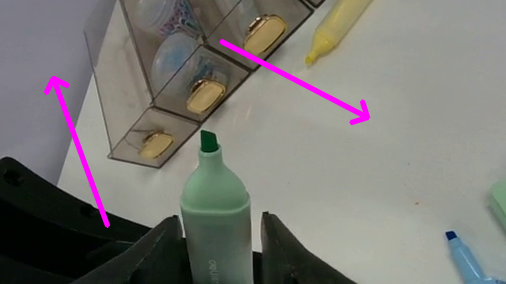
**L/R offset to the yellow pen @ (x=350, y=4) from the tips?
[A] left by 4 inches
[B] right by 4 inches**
[B]

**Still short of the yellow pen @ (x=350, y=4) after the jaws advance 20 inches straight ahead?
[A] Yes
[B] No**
[B]

